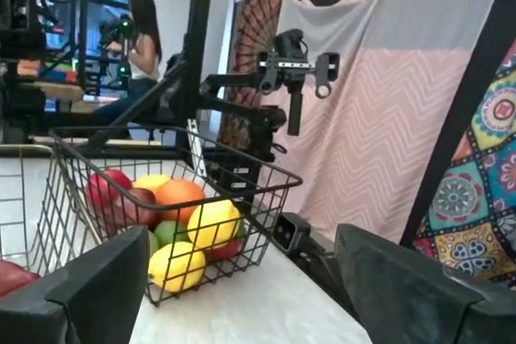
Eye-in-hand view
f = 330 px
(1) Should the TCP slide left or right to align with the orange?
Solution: left
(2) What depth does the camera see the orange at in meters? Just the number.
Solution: 0.451
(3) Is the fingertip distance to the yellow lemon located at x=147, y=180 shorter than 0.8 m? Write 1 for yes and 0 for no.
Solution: 1
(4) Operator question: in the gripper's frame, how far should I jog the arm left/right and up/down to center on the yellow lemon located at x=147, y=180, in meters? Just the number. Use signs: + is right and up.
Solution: -0.117, -0.118
